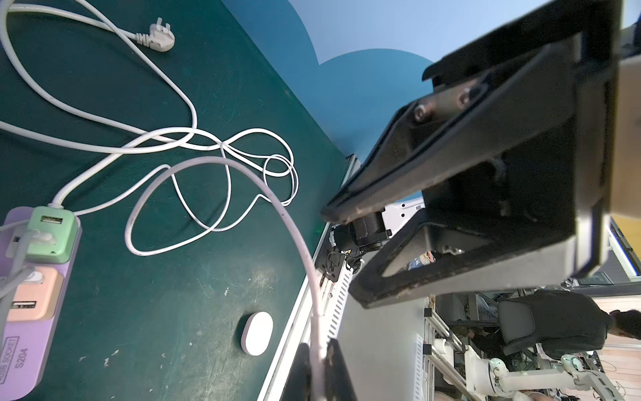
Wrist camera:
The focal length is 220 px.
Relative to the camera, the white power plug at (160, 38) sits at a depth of 36.1 centimetres.
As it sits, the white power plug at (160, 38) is 2.9 centimetres tall.
